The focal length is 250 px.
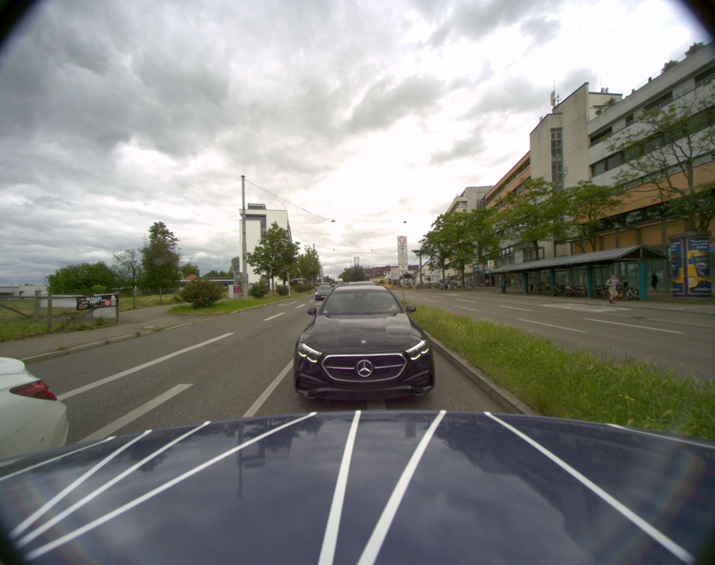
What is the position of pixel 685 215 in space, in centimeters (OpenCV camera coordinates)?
(2305, -493, 1771)

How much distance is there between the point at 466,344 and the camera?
4.73 metres

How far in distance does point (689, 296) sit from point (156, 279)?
65051mm

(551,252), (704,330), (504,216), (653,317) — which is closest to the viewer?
(704,330)

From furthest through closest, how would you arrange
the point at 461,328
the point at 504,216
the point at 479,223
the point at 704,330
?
the point at 479,223 > the point at 504,216 > the point at 704,330 > the point at 461,328

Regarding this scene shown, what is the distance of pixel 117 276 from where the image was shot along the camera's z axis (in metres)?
41.4

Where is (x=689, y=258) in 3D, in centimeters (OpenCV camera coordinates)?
(1951, -158, 1483)

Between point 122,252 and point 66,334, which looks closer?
point 66,334

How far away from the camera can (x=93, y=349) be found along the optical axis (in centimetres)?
690

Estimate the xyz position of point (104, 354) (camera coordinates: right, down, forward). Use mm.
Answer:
(-6801, 1851, 6722)

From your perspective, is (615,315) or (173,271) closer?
(615,315)

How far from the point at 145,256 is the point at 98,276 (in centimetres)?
982

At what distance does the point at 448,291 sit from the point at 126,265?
5632 cm

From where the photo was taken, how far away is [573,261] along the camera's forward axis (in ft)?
64.5

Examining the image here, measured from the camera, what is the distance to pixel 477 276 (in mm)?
59023

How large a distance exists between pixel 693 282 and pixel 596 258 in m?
4.66

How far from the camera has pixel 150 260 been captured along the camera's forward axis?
4558cm

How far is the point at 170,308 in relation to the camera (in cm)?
1826

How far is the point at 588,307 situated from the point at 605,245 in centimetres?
1800

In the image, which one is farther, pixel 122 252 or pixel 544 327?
pixel 122 252

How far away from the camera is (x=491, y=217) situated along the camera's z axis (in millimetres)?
33107

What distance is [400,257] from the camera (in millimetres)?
14331

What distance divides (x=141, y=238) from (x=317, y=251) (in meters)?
32.4
